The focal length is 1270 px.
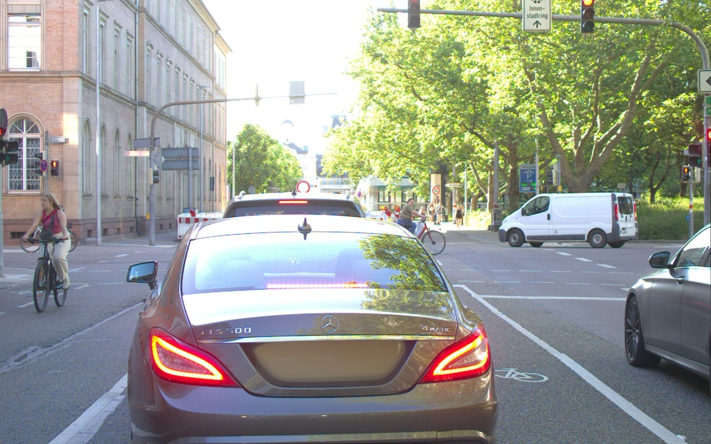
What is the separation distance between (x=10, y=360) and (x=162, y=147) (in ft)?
155

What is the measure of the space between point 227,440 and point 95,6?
41.6 metres

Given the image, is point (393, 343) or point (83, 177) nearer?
point (393, 343)

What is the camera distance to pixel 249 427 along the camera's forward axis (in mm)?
5568

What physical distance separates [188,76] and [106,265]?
1559 inches

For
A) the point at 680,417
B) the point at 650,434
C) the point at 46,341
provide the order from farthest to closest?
the point at 46,341 → the point at 680,417 → the point at 650,434

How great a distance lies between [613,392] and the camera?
34.2 feet

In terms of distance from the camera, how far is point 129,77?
5275 cm

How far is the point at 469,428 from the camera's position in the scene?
19.0ft

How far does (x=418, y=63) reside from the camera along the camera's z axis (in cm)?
7059

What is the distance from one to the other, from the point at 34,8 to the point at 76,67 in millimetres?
2558

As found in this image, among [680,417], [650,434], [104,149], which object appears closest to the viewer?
[650,434]

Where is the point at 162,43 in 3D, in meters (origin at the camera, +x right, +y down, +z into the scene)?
(-8.85, -8.01, 58.76)

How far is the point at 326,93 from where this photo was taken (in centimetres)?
4783

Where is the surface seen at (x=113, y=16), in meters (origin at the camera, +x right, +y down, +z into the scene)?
(-9.18, -7.66, 48.54)

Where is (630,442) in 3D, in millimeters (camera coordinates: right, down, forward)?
(1800, 1452, 8237)

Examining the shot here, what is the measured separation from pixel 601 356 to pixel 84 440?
631 centimetres

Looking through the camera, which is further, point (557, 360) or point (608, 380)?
point (557, 360)

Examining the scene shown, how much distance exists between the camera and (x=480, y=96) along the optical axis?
6566 centimetres

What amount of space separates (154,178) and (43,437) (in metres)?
48.9

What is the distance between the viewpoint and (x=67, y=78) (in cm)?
4428

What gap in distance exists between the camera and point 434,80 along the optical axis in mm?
72382

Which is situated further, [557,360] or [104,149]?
[104,149]
